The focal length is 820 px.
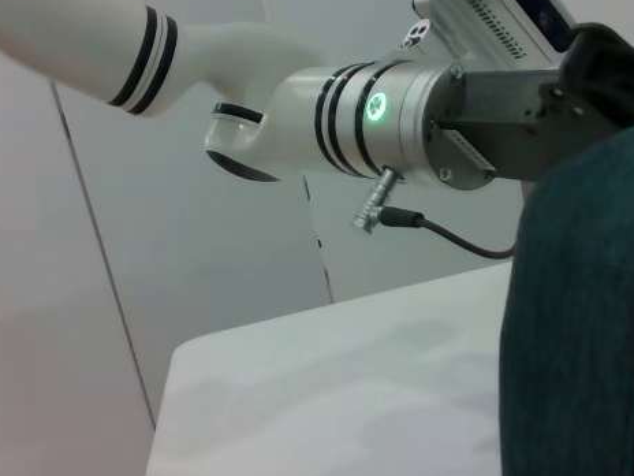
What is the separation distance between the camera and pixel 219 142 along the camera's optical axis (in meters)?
0.494

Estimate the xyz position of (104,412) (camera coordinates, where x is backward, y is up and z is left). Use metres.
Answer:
(-1.521, -0.313, 0.381)

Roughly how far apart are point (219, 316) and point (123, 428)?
10.51 inches

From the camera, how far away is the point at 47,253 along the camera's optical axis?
56.85 inches

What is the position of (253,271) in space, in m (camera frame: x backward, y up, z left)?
(-1.501, -0.061, 0.115)

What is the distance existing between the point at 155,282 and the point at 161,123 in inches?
11.00

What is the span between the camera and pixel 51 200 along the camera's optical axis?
1424mm

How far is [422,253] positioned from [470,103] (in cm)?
114.8

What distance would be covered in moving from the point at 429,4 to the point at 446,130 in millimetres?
95

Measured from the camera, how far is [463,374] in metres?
0.541

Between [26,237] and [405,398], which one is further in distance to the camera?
[26,237]

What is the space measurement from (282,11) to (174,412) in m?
0.997

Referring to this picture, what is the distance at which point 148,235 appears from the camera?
57.41 inches

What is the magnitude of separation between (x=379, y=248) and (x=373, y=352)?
0.900m

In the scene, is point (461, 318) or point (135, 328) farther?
point (135, 328)

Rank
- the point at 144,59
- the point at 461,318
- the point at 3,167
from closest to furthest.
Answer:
the point at 144,59 → the point at 461,318 → the point at 3,167

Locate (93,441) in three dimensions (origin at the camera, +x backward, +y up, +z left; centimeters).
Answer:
(-153.7, -36.8, 40.4)

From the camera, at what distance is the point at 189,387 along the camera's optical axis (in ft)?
1.981

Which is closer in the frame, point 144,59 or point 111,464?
point 144,59

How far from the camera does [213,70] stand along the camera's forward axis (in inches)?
18.56

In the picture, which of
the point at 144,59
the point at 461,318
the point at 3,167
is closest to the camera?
the point at 144,59

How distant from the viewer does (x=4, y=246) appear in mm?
1438

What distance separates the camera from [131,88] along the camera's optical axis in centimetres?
45.4
